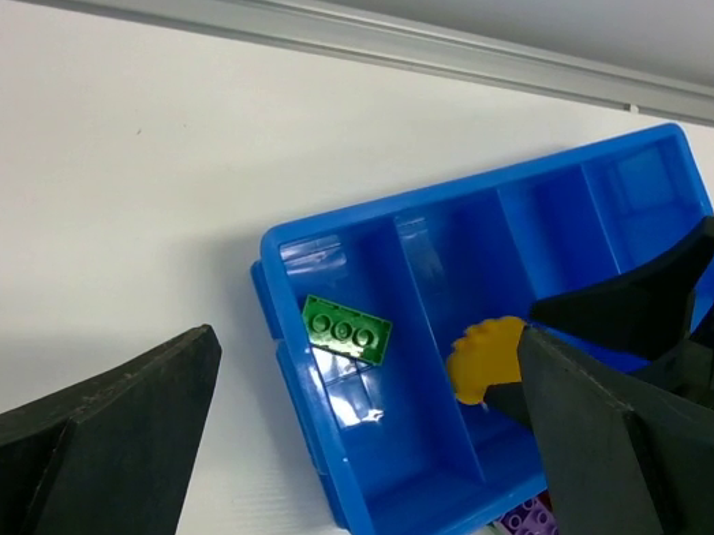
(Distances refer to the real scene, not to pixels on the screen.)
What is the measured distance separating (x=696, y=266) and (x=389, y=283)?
0.185 metres

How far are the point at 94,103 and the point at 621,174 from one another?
419 millimetres

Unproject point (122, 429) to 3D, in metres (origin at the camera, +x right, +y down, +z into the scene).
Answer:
(-0.043, 0.030, 0.100)

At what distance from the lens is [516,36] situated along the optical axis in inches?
19.15

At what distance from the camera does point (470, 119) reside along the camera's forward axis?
1.462 feet

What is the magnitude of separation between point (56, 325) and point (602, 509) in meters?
0.325

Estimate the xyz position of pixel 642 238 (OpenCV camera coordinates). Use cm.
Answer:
(25.2, -2.6, 45.6)

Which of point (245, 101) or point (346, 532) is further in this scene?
point (245, 101)

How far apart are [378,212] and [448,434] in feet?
0.512

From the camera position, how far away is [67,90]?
35.2cm

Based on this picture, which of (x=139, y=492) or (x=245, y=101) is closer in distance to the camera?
(x=139, y=492)

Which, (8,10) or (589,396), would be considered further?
(8,10)

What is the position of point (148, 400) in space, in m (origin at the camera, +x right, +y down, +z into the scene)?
(-0.042, 0.027, 0.111)

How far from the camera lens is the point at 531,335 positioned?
0.447 feet

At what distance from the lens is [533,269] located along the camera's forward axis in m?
0.434

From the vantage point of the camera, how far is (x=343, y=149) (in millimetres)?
404

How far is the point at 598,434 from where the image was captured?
92 millimetres

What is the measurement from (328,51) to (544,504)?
0.376 metres

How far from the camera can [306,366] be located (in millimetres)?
285

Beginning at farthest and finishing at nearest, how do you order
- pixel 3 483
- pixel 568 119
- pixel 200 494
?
pixel 568 119, pixel 200 494, pixel 3 483

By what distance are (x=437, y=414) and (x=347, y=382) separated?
0.065 meters

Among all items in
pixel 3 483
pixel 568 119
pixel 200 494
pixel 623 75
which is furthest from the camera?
pixel 623 75

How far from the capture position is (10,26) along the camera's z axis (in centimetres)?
34.9
